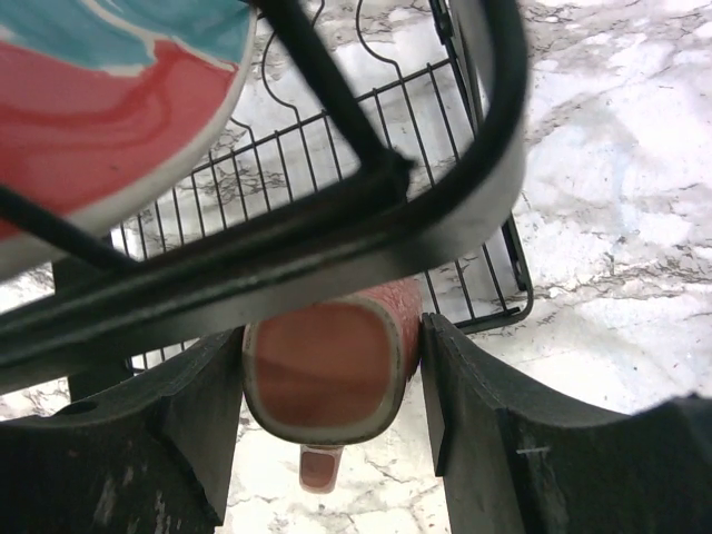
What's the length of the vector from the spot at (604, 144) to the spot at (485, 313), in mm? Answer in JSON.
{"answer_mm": 118}
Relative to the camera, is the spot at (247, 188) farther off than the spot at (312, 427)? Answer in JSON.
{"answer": true}
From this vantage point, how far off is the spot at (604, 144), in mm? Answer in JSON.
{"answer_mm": 247}
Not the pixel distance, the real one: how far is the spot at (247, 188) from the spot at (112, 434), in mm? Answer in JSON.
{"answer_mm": 275}
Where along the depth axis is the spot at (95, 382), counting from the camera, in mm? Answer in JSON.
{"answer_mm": 282}
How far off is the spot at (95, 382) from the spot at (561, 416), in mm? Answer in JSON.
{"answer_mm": 301}
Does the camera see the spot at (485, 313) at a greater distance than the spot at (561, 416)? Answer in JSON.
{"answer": true}
